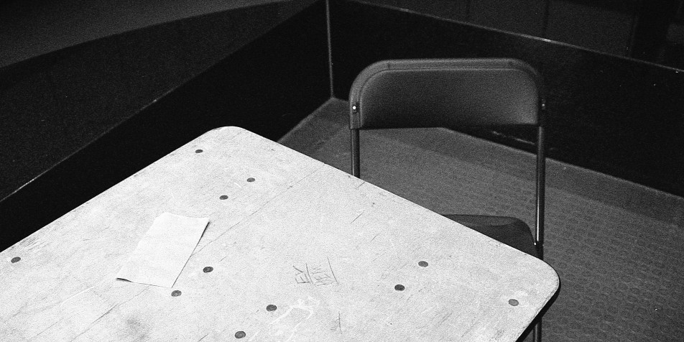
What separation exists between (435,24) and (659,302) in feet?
4.58

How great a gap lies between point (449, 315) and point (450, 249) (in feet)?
0.59

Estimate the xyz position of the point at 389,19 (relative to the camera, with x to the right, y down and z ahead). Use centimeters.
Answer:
(21, -66, 312)

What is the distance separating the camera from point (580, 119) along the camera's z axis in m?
2.83

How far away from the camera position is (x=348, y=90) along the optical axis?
3.42 metres

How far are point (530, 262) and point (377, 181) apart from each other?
160 cm

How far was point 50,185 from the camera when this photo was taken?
2123mm

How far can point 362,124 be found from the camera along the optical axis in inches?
73.9

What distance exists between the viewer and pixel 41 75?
2.44 meters

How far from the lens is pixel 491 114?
1.91m

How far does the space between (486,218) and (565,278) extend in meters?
0.56

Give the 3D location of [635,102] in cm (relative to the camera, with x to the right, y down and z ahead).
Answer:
(109, -26, 267)

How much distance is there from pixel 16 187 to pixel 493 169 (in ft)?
5.92

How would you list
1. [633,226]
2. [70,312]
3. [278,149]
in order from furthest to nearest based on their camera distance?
[633,226] → [278,149] → [70,312]

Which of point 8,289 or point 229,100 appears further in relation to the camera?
point 229,100

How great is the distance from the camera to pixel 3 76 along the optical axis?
243cm

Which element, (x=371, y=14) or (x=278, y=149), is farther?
(x=371, y=14)

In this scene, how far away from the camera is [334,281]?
4.24 ft

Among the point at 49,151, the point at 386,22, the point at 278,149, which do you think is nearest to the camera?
the point at 278,149

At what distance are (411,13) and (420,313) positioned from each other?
204 centimetres

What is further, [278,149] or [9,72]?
[9,72]

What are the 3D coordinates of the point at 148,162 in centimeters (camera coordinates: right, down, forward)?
(-68, -3, 253)

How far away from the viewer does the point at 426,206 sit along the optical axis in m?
2.73
